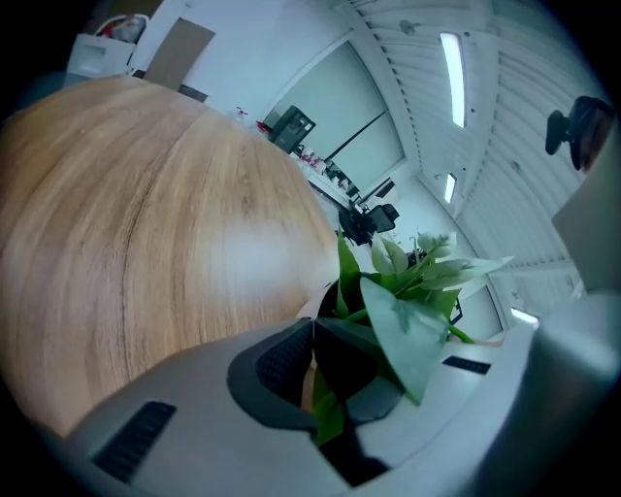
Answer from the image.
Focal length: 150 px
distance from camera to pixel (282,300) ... 224 mm
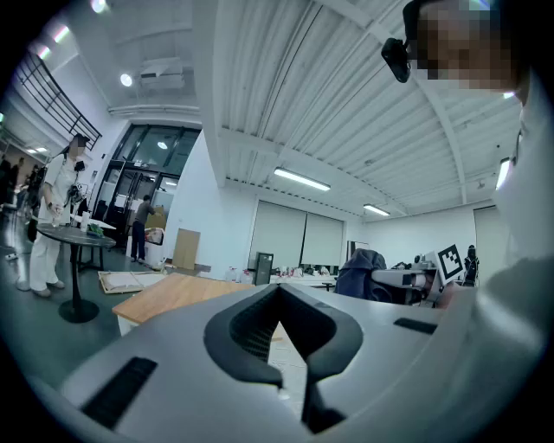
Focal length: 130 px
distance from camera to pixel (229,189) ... 4028 mm
